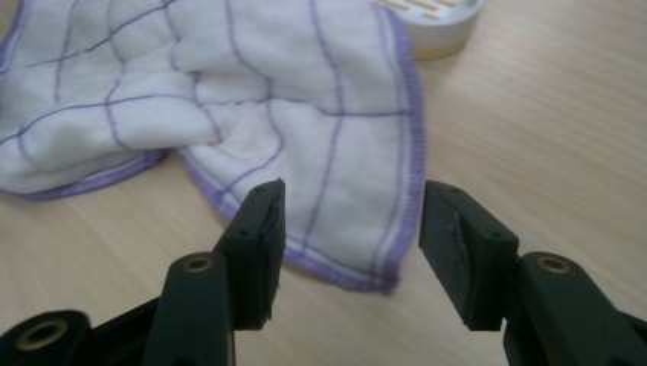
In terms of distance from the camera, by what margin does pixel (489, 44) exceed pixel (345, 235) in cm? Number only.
6.0
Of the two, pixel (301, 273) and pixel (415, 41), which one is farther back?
pixel (415, 41)
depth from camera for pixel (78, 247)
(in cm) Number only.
16.2
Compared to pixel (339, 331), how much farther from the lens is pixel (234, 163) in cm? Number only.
3.1
